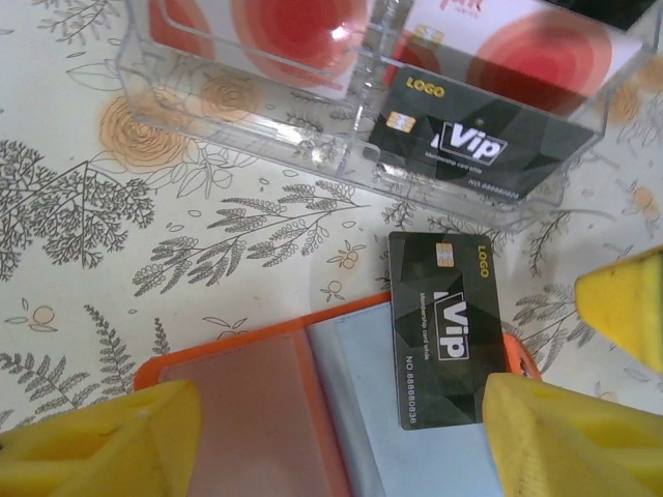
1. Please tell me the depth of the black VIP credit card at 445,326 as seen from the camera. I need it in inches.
~7.1 in
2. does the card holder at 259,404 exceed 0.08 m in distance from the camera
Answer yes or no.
Yes
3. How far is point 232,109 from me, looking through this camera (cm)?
~19.5 cm
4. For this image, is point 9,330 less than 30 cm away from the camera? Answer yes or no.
Yes
